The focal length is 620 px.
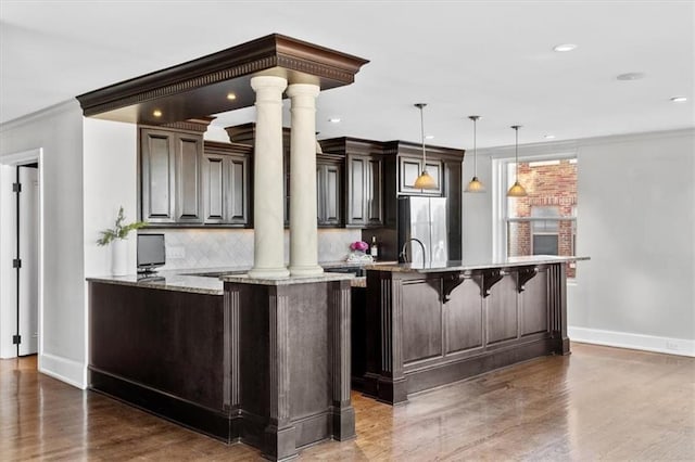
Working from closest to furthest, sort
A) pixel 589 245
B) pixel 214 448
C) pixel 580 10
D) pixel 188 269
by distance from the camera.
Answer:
1. pixel 580 10
2. pixel 214 448
3. pixel 188 269
4. pixel 589 245

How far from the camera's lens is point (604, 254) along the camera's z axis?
25.0ft

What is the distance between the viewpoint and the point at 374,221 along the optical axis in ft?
26.4

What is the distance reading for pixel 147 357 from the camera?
4.70 m

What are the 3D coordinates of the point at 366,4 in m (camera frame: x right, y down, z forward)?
(0.10, -1.14, 3.10)

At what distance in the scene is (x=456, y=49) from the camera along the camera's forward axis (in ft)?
12.7

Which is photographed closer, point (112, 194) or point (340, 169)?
point (112, 194)

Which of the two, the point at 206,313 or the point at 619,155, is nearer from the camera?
the point at 206,313

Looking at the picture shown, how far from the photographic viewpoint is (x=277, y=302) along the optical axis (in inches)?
145

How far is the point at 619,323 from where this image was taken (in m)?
7.46

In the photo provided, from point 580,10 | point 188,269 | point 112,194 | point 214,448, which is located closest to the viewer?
point 580,10

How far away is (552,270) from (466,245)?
2.32 m

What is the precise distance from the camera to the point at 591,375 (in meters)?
5.76

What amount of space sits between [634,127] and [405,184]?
9.16 feet

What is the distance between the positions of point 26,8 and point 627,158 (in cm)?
659

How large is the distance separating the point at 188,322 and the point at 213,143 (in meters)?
2.66

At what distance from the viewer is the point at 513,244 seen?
873 centimetres

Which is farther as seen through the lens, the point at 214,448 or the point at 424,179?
the point at 424,179

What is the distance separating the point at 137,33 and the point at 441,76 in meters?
2.17

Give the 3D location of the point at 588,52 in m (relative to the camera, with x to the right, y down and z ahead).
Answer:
(1.55, -1.15, 3.97)

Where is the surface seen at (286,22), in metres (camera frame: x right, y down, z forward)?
(-0.33, -1.14, 3.36)

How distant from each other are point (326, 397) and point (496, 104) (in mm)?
3155

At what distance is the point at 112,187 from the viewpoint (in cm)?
538
